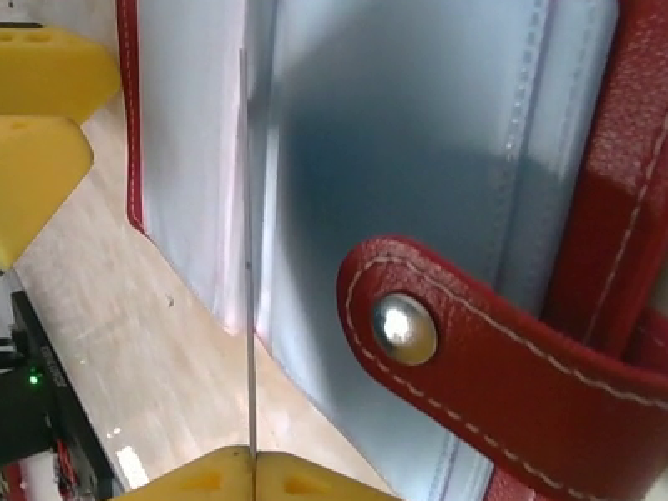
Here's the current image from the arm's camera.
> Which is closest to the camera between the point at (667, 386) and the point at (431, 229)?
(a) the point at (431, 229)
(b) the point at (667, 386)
(b)
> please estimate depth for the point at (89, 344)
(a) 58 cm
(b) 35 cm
(b)
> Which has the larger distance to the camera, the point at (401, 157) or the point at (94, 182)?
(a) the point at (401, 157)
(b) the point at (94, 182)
(b)
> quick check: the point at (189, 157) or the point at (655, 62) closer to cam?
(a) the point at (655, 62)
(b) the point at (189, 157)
(a)
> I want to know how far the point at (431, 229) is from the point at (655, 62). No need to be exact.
4 cm
